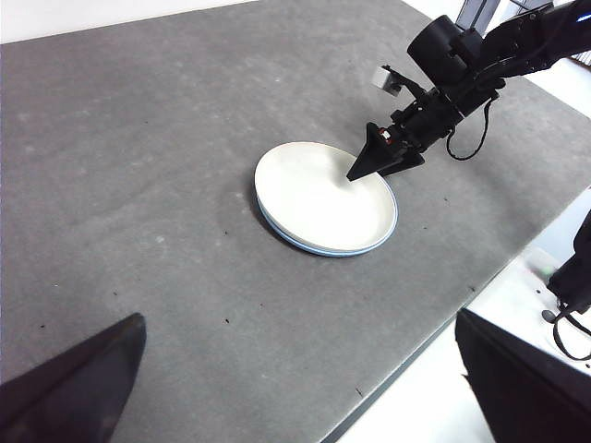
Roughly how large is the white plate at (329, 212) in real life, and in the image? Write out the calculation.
Physical size: about 20.4 cm
Edge pixels: (256, 168), (393, 227)
Size in pixels = sqrt((393 - 256)^2 + (227 - 168)^2) = 149 px
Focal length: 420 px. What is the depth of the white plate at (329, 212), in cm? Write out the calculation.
Distance = focal length * physical size / size in pixels = 420 * 20.4 / 149 = 57.5 cm
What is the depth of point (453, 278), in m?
0.563
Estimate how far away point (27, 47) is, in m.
0.701
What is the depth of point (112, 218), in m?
0.519
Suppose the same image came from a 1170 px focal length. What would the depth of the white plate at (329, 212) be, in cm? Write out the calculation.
Distance = focal length * physical size / size in pixels = 1170 * 20.4 / 149 = 160.2 cm
